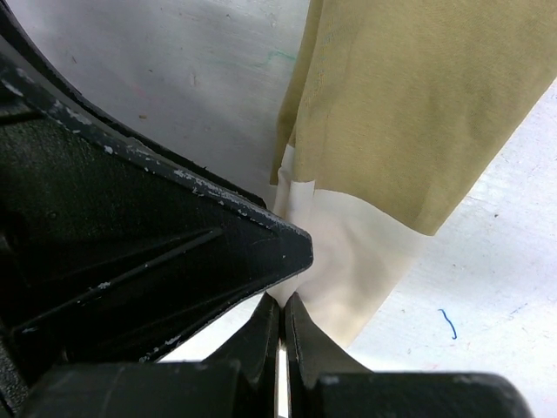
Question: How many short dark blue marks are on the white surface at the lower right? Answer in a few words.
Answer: One

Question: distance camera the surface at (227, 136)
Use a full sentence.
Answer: Looking through the camera, the surface at (227, 136) is about 5.7 inches away.

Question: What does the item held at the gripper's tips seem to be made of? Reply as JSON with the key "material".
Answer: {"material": "fabric"}

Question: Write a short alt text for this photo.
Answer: Black gripper pinching tan and cream cloth

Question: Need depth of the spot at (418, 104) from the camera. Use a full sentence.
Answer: The estimated depth of the spot at (418, 104) from the camera is 4.5 inches.

